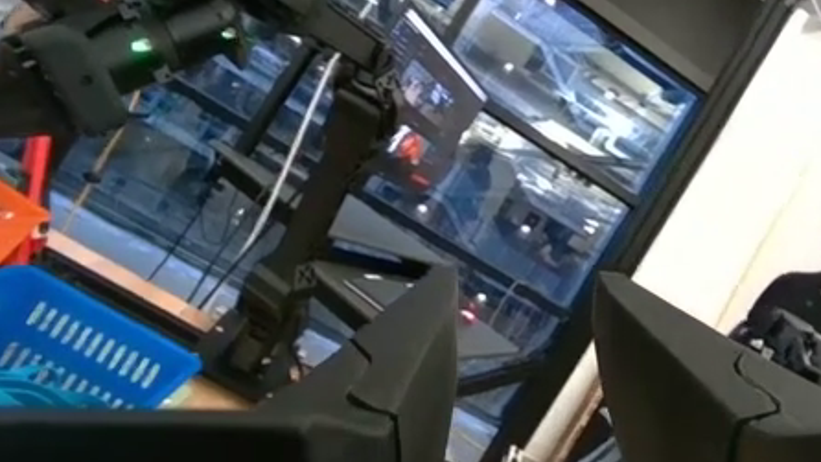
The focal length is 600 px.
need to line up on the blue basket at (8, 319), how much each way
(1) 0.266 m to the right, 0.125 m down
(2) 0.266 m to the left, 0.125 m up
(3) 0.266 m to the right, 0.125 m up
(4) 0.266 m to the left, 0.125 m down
(4) 0.266 m to the left, 0.125 m down
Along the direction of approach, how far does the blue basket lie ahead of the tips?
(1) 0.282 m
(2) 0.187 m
(2) 0.187 m
